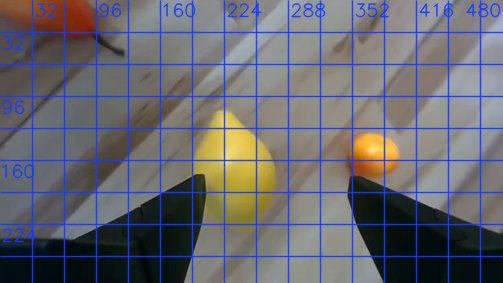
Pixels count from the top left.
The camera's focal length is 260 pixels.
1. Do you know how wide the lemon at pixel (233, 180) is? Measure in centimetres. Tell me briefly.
In reality, the lemon at pixel (233, 180) is 4.6 cm wide.
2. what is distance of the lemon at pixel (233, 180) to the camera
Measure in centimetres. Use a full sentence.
The distance between the camera and the lemon at pixel (233, 180) comes out to 12.0 cm.
